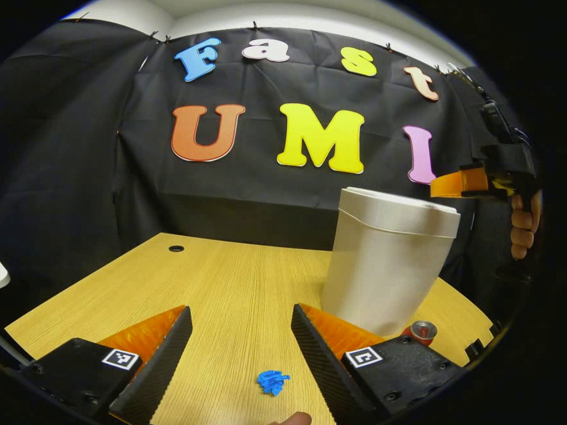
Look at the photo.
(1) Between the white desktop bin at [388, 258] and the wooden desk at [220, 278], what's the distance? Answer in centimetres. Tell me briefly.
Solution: approx 36.0 centimeters
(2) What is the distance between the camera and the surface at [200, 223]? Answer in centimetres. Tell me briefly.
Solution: 71.0 centimeters or so.
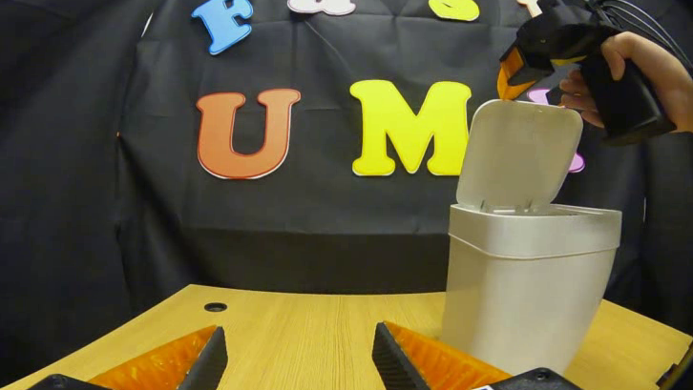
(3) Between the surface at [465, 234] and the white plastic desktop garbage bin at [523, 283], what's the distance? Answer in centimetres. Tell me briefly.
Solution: approx 10.6 centimeters
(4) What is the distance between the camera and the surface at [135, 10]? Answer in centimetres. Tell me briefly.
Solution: 62.2 centimeters or so.
